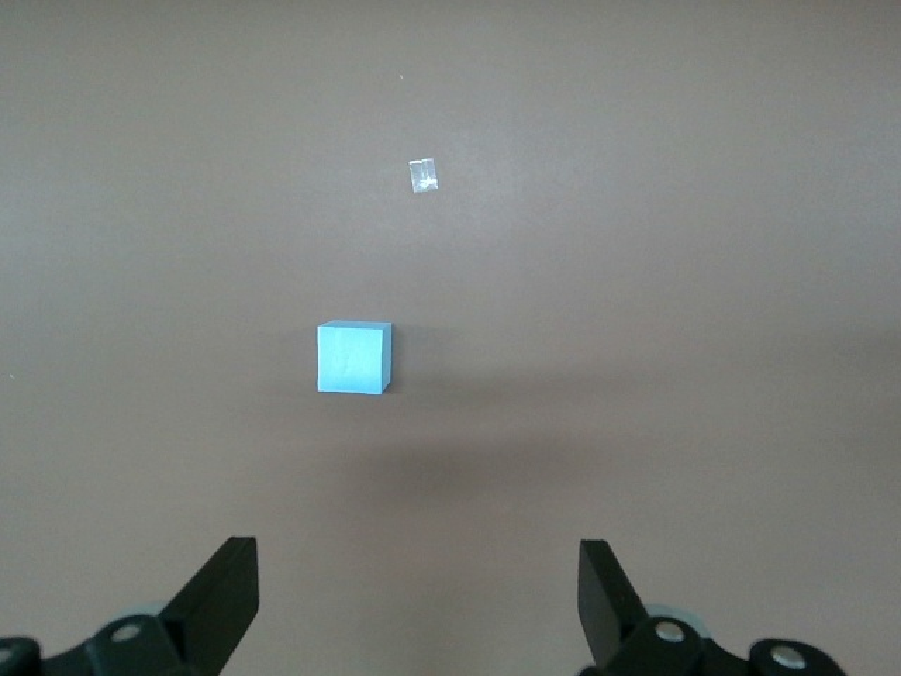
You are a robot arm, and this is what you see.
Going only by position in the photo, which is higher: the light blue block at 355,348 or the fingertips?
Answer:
In the photo, the light blue block at 355,348 appears higher than the fingertips.
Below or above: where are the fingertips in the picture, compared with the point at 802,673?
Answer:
The fingertips appear above the point at 802,673 in the picture.
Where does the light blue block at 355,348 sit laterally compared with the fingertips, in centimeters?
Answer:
I'd say 8.1 cm to the left.
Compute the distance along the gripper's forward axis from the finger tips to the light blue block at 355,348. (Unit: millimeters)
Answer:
Around 336 mm forward.
